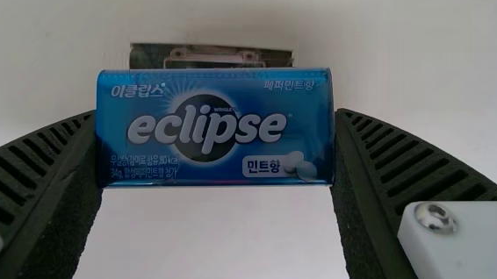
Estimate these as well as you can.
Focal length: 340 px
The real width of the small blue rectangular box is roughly 1.4 in.
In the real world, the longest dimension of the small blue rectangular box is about 2.9 in.
